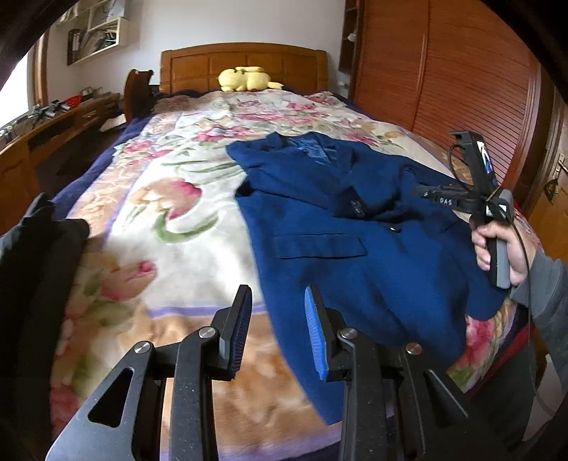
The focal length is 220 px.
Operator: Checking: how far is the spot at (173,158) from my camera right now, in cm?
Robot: 50.5 centimeters
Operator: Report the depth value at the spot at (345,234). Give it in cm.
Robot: 29.8 centimeters
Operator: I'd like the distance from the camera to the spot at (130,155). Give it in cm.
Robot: 54.7 centimeters
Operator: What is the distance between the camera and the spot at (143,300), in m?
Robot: 0.202 meters
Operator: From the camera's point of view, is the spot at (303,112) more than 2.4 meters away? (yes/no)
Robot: no
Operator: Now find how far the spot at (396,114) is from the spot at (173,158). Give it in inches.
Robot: 50.4 inches
